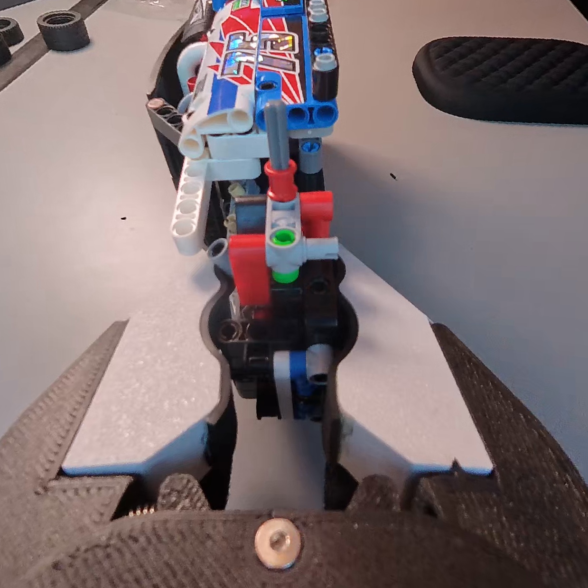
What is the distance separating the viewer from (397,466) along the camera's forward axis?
0.066 metres

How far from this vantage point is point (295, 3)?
134 mm

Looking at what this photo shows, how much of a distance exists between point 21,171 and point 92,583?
0.299 metres

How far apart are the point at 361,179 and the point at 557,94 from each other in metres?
0.189

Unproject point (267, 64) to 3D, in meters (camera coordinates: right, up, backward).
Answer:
(-0.008, 0.071, -0.116)

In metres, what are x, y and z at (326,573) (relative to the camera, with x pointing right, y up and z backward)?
(0.004, -0.034, -0.049)

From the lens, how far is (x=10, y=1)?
0.428 meters

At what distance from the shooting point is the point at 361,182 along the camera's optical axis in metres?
0.269

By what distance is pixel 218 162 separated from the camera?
112 mm

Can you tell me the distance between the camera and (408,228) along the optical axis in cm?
24.6

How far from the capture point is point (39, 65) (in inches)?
13.91

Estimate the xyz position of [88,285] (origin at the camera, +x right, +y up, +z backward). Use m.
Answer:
(-0.114, 0.005, -0.208)

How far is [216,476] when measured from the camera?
15.6 centimetres

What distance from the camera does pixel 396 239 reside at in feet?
0.783
